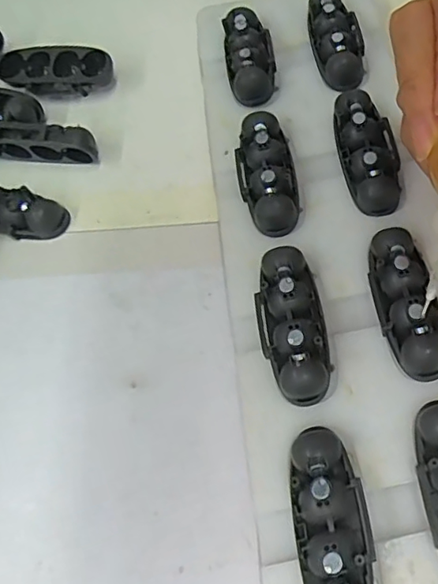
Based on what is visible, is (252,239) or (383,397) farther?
(252,239)

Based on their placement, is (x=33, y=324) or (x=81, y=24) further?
(x=81, y=24)

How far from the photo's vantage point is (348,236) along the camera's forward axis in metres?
0.231

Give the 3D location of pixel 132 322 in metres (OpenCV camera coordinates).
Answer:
(-0.036, 0.012, 0.261)

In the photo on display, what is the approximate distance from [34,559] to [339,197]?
18.7cm

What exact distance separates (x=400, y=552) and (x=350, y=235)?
0.121 m

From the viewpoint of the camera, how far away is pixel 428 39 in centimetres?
16.7

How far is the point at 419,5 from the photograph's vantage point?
0.556 feet

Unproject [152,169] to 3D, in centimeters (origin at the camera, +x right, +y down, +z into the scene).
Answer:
(-3.2, -6.6, 29.4)

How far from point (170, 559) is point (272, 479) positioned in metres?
0.051

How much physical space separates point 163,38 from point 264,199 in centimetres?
15.9

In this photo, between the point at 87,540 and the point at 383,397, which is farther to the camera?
the point at 87,540

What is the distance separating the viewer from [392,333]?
0.204 m

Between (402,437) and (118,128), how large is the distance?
220mm

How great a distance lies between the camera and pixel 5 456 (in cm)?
25.2

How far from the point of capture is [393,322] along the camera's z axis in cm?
20.4

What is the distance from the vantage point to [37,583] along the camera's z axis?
231 mm

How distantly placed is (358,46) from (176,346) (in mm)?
172

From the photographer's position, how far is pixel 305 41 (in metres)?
0.280

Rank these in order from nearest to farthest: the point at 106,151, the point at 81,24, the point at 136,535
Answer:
the point at 136,535, the point at 106,151, the point at 81,24

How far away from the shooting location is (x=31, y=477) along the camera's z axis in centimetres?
24.5

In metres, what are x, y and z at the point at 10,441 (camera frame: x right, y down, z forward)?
(-0.082, 0.060, 0.254)

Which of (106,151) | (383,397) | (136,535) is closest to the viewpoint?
(383,397)
